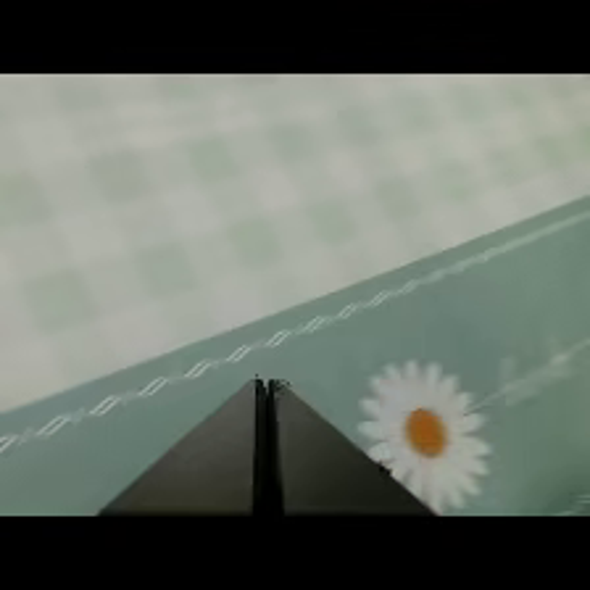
<question>Estimate depth: point (464,301). Measure in cm. A rough figure will do.</question>
<answer>54</answer>
<question>Estimate depth: point (443,320). Measure in cm. A rough figure will do.</question>
<answer>53</answer>
<question>Estimate depth: point (557,146). Measure in cm. A rough figure will do.</question>
<answer>66</answer>
